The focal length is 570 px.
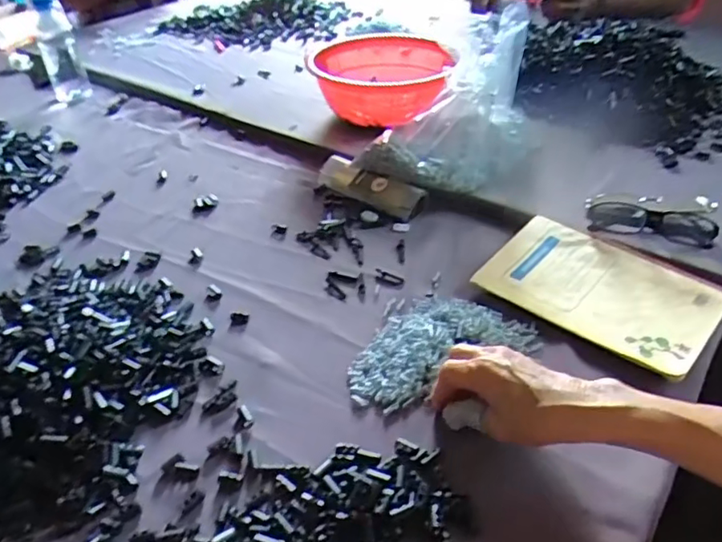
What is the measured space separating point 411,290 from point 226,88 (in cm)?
68.9

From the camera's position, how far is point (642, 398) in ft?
1.25

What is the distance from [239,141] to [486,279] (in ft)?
1.68

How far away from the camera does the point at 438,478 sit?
1.373 feet

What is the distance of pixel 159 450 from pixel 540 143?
1.954 ft

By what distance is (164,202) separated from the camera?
30.56 inches

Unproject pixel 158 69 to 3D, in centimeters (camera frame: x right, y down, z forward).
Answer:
(-41.5, -41.4, 116.8)

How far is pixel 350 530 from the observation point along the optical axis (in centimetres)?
38.4

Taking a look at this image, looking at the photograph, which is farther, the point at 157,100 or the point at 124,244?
the point at 157,100

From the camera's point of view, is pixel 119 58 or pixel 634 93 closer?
pixel 634 93

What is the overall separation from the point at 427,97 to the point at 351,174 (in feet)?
0.55

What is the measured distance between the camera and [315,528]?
39.2 cm

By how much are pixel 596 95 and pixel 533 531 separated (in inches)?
27.18

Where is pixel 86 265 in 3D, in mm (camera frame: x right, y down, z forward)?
(-316, -6, 655)

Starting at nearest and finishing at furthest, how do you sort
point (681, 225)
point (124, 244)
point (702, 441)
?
point (702, 441) → point (681, 225) → point (124, 244)

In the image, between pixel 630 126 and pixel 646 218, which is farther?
pixel 630 126

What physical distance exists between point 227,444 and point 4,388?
0.19m

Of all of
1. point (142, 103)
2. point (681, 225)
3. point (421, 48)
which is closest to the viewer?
point (681, 225)

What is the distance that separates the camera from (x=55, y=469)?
0.42m

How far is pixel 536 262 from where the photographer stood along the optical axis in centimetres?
61.2

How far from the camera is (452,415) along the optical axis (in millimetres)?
459

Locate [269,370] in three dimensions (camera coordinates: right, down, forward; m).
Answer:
(-0.083, 0.091, 0.516)

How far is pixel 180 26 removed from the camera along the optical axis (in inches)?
55.60
